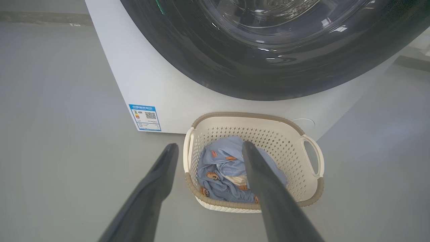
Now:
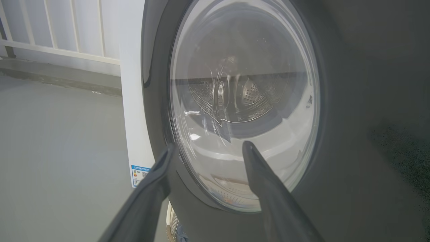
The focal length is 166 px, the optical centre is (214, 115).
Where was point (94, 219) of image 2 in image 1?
[103, 168]
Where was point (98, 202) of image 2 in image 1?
[103, 150]
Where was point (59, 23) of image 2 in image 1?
out of view
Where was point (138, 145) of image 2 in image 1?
[128, 77]
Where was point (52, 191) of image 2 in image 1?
[49, 143]
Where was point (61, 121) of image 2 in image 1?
[42, 64]
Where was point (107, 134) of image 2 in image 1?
[98, 73]
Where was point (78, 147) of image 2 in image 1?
[68, 92]
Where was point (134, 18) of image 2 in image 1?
out of view
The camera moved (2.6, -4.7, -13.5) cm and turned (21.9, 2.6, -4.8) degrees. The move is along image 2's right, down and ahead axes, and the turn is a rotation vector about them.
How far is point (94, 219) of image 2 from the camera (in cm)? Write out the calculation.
Same point in image 1: (103, 168)
Lens distortion: too large to triangulate
Depth by eye ≈ 47.5 cm
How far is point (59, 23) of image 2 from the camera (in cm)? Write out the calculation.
Same point in image 1: out of view, so can't triangulate
Depth by eye ≈ 93.0 cm
